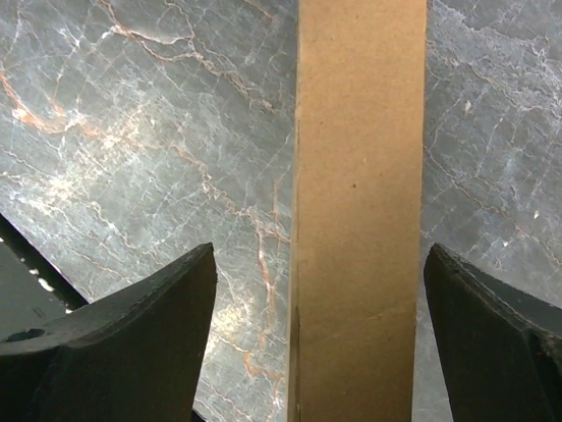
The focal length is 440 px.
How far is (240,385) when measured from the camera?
9.80 inches

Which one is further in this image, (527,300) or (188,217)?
(188,217)

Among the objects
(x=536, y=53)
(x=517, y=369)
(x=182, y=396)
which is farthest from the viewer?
(x=536, y=53)

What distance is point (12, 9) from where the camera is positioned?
23.1cm

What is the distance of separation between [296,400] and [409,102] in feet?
0.25

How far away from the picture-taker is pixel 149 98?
23.4 centimetres

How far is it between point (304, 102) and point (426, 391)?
0.21 m

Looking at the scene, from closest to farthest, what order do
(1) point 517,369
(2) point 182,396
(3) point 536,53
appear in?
(1) point 517,369 → (2) point 182,396 → (3) point 536,53

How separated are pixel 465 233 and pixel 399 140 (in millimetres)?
158

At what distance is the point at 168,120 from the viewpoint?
0.23 m

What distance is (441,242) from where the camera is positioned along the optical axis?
0.780 feet

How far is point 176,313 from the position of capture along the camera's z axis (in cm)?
11.1

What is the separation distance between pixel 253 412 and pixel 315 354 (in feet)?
0.55

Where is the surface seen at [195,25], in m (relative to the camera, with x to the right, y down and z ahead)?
(-0.043, -0.095, 0.229)

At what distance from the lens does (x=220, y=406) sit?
25.1 cm

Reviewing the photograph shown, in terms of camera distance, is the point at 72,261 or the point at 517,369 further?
the point at 72,261

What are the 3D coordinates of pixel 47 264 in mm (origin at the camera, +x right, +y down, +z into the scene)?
(-123, 28, 246)

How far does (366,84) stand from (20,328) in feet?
0.77

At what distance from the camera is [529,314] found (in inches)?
3.23

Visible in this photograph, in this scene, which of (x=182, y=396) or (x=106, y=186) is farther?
(x=106, y=186)

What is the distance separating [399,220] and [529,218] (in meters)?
0.17

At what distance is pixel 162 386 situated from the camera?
10.3 centimetres

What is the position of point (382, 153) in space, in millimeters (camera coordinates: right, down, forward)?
(24, -14, 102)
